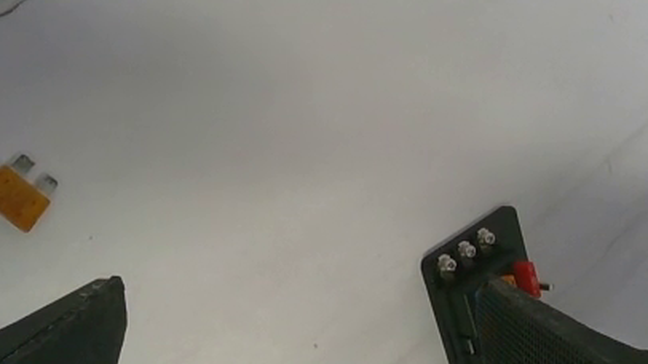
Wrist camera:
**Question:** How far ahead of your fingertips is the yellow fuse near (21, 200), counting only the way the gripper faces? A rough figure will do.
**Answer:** The forward distance from the fingertips along the gripper's axis to the yellow fuse near (21, 200) is 4 centimeters.

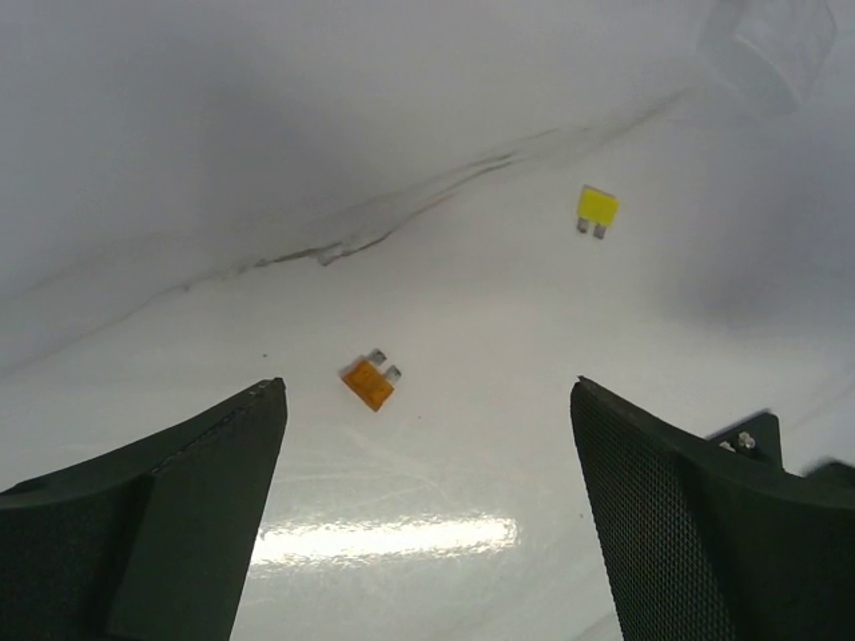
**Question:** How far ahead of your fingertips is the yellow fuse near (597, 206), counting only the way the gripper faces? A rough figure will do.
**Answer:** The forward distance from the fingertips along the gripper's axis to the yellow fuse near (597, 206) is 11 centimeters.

